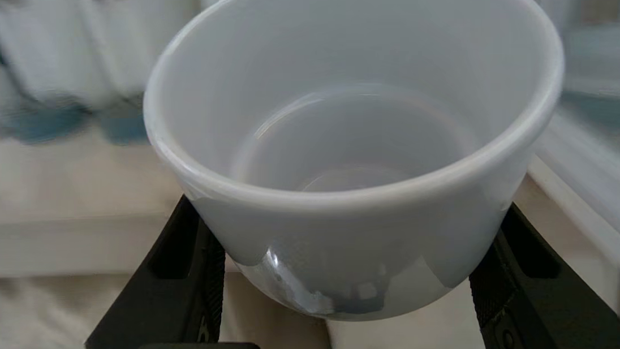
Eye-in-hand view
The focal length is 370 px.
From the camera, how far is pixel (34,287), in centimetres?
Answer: 72.4cm
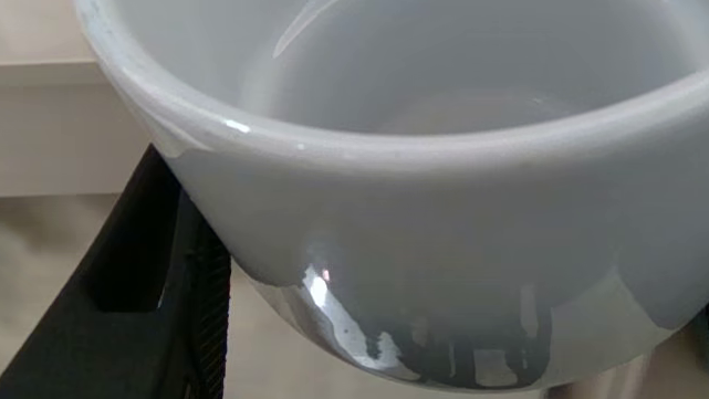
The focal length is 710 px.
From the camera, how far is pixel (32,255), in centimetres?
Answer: 71.1cm
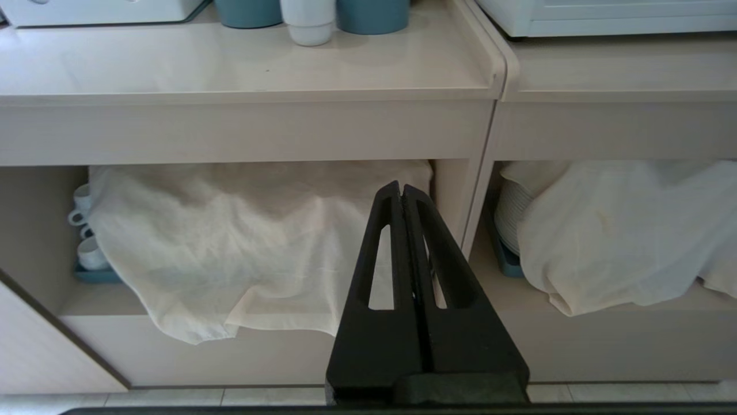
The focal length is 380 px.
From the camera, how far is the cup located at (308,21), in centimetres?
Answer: 50.6cm
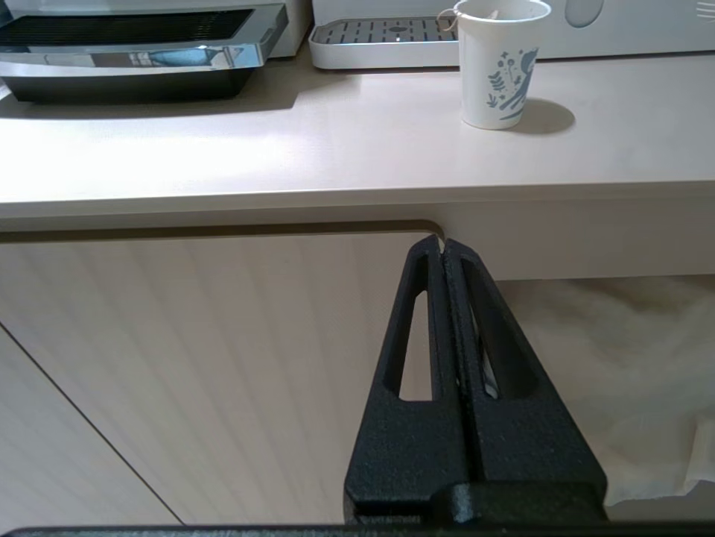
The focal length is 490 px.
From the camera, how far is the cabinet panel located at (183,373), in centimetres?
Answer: 51.1cm
